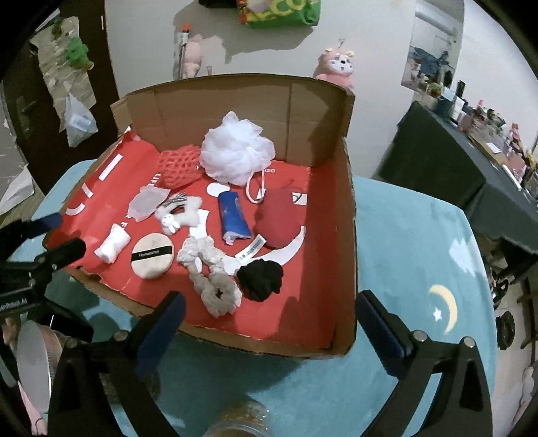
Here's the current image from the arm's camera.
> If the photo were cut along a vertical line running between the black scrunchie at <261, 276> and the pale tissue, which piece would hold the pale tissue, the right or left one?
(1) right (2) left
2
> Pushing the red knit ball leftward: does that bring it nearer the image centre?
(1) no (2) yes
1
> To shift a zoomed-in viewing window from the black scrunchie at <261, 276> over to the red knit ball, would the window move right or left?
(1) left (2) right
1
